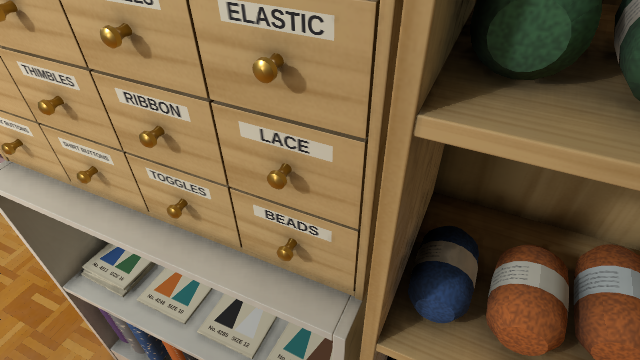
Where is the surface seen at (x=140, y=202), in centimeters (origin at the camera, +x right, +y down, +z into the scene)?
(-28.8, 3.6, 64.6)

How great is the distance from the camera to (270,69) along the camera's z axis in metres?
0.337

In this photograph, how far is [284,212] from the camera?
496 mm

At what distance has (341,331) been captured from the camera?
513 mm

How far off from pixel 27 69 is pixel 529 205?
74.3 cm

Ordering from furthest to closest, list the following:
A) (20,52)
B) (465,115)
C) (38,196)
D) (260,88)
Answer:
(38,196) → (20,52) → (260,88) → (465,115)

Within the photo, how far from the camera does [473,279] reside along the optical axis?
1.580ft

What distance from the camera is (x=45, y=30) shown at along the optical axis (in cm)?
47.7

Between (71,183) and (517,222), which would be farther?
(71,183)

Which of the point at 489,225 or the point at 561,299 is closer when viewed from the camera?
the point at 561,299

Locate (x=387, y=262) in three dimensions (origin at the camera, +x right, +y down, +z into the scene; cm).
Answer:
(6.3, 7.6, 37.3)

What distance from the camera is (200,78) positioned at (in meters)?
0.416

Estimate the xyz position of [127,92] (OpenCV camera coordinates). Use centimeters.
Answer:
(-23.1, -10.5, 48.2)

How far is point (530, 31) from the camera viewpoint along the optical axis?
10.14 inches

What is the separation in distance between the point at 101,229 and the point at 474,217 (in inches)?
23.38

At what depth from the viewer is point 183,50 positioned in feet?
1.318

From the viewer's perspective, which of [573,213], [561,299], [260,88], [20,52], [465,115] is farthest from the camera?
[573,213]

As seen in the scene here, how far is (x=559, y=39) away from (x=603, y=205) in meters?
0.412

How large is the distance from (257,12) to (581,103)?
256mm

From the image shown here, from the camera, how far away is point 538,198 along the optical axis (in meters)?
0.599

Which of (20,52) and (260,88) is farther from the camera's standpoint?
(20,52)

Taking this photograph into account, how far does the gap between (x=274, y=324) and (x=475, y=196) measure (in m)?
0.515

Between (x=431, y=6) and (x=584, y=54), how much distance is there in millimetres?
194
